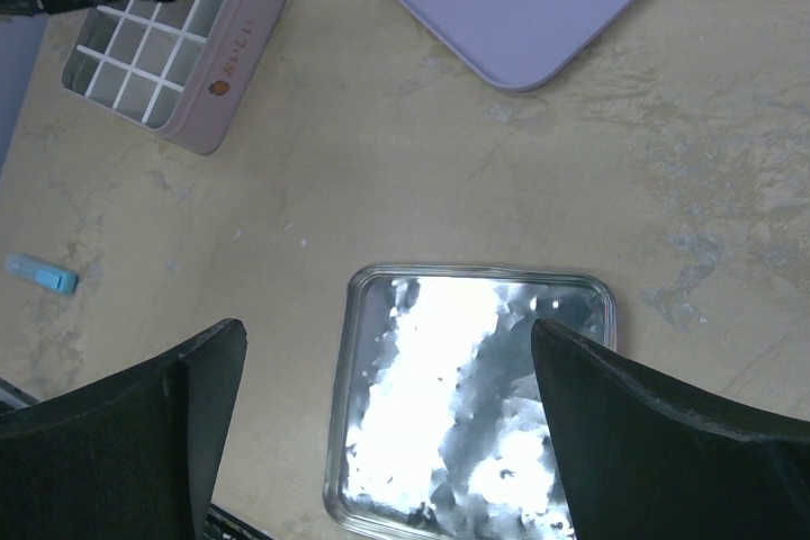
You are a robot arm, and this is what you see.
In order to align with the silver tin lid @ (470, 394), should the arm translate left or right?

right

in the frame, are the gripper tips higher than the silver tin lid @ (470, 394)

yes

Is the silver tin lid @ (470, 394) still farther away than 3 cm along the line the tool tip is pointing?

yes

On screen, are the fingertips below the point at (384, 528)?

no

